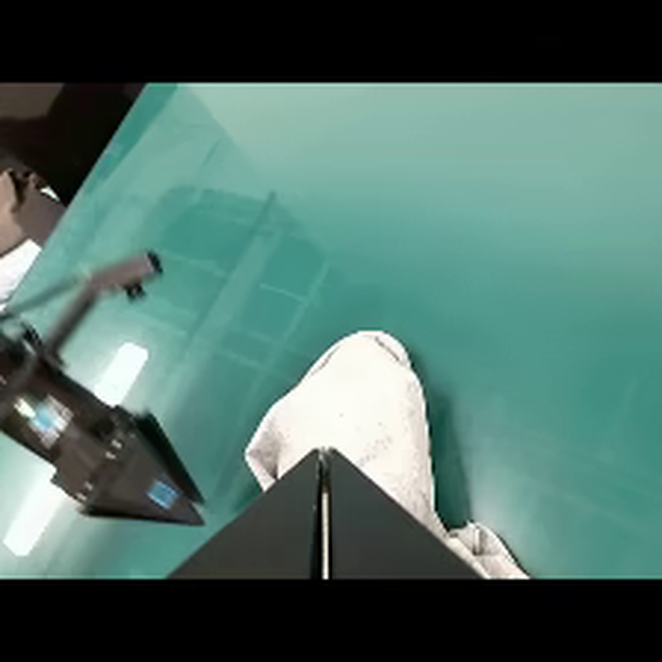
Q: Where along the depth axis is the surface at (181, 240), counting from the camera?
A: Approx. 77.6 centimeters.
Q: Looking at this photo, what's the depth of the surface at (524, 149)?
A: Approx. 60.9 centimeters.
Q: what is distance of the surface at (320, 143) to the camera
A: Approx. 73.6 centimeters.
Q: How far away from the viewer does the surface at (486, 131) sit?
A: Approx. 63.7 centimeters.
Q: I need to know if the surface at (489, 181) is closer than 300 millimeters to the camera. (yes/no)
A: No.
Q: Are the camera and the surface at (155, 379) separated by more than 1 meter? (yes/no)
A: No.
